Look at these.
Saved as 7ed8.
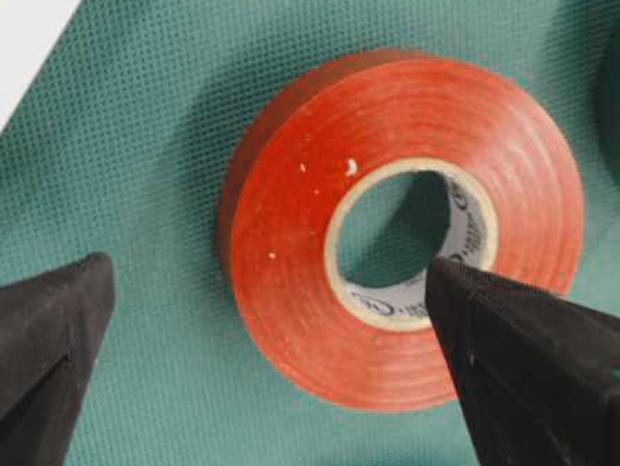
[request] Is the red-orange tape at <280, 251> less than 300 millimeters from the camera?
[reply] yep
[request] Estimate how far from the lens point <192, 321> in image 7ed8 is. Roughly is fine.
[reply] 189 millimeters
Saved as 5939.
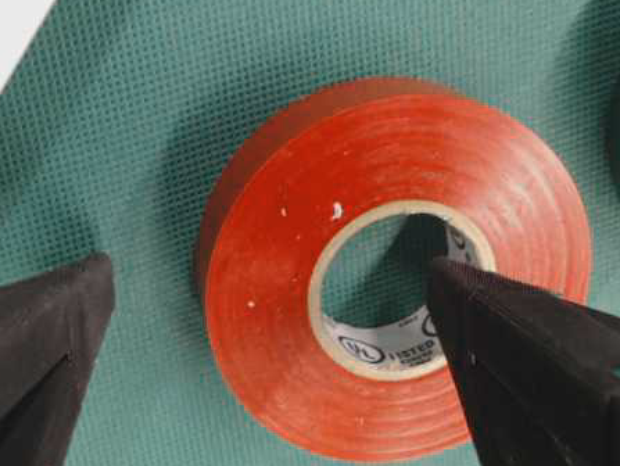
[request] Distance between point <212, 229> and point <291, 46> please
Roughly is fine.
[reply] 37 millimeters
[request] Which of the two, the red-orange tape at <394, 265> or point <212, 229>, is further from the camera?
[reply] the red-orange tape at <394, 265>
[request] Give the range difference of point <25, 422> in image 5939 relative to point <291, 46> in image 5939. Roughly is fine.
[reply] -31 millimeters
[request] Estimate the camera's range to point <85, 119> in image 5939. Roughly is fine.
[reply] 158 millimeters
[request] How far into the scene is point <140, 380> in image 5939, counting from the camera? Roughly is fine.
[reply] 178 millimeters
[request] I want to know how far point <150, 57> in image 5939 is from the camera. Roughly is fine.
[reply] 157 millimeters
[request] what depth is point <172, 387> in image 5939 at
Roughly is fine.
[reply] 180 millimeters
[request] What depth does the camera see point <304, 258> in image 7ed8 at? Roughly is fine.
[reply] 174 millimeters
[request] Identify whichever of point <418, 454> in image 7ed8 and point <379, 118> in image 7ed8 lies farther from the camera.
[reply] point <418, 454> in image 7ed8
